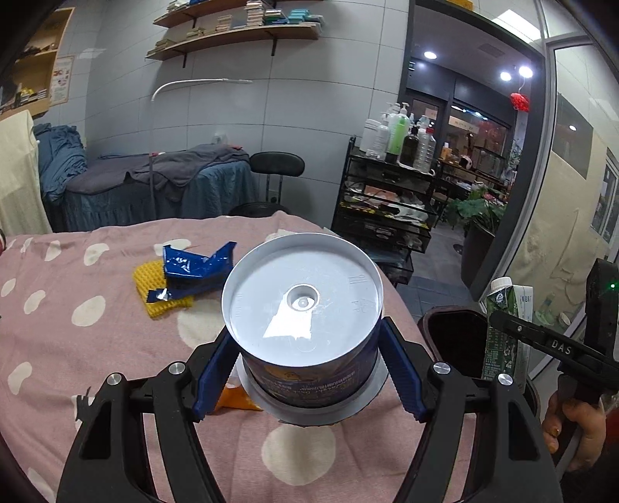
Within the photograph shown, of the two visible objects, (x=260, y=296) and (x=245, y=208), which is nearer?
(x=260, y=296)

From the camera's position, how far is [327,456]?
0.465ft

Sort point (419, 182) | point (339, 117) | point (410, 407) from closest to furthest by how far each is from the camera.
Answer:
1. point (410, 407)
2. point (419, 182)
3. point (339, 117)

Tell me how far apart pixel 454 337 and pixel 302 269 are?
485 mm

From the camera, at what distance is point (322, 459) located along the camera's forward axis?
5.50 inches

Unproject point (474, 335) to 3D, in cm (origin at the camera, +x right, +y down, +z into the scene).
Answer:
(35.6, 16.5, 41.1)

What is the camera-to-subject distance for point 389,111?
3.070 feet

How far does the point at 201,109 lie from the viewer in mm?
1221

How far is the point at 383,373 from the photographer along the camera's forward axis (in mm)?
117

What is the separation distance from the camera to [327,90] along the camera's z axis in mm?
1062

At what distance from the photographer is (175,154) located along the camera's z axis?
33.47 inches

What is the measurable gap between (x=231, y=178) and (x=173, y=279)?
2.987ft

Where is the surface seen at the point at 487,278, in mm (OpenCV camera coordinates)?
(1296, 137, 1388)

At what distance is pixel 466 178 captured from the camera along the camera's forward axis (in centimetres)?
342.2

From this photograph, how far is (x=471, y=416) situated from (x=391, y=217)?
0.634m

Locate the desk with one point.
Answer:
[96,348]

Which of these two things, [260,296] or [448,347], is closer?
[260,296]
